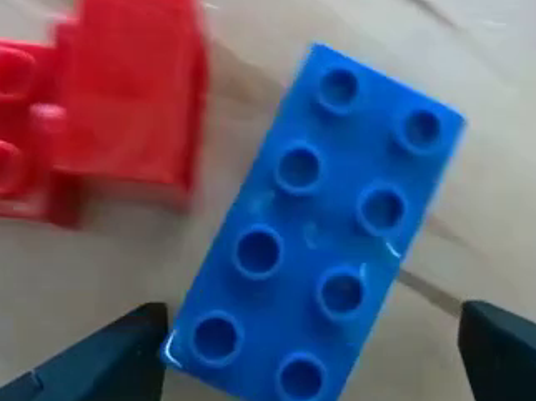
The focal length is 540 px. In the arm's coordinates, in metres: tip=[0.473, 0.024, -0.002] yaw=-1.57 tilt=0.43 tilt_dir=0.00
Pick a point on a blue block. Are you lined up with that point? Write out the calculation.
Blue block: at (325, 215)
Spot straight below the gripper: (327, 330)
Offset right in the picture ≈ -0.002 m
Offset up in the picture ≈ 0.020 m
Picture right, in the arm's axes = (cos(yaw), sin(yaw)) = (cos(-1.57), sin(-1.57)) = (0.001, -1.000)
Picture up, in the arm's axes = (-sin(yaw), cos(yaw)) = (1.000, 0.001)
Move = offset right · picture right + offset up · picture up = -0.002 · (0.001, -1.000) + 0.020 · (1.000, 0.001) = (0.020, 0.002) m
Goal = tip + move = (0.473, 0.024) + (0.020, 0.002) = (0.493, 0.026) m
Length of the move = √(0.020² + 0.002²) = 0.02010 m
Lined up (within 0.02 m)? 0.02010 ≥ 0.02, so no
